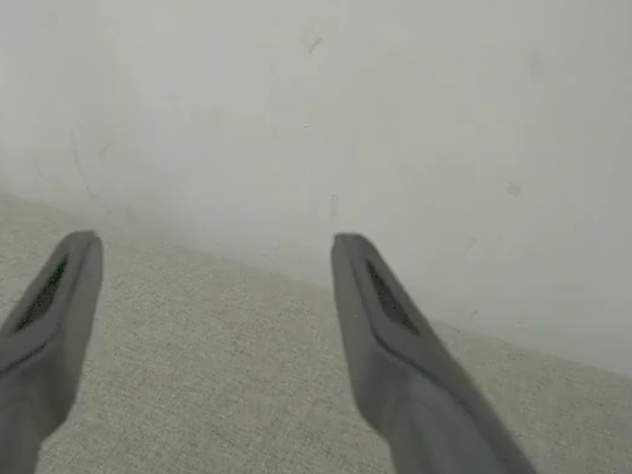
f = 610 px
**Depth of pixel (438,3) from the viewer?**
The z-distance from the camera to pixel (438,3) is 389 millimetres.

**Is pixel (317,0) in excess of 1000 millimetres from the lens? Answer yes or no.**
No

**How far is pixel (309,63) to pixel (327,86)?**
The distance from pixel (309,63) to pixel (327,86) is 21 millimetres.

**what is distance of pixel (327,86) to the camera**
Along the camera's viewing axis, pixel (327,86) is 442 millimetres out.

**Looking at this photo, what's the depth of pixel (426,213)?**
Pixel (426,213) sits 470 millimetres from the camera.

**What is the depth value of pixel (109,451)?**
Along the camera's viewing axis, pixel (109,451) is 250 millimetres out.

